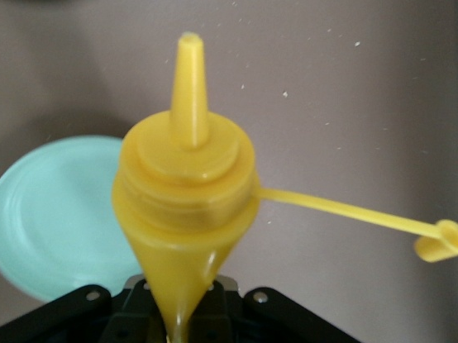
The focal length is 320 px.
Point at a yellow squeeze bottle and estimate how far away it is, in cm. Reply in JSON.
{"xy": [186, 182], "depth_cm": 10.5}
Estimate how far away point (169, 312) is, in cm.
11.0
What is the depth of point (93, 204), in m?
0.322
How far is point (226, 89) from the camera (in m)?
0.313
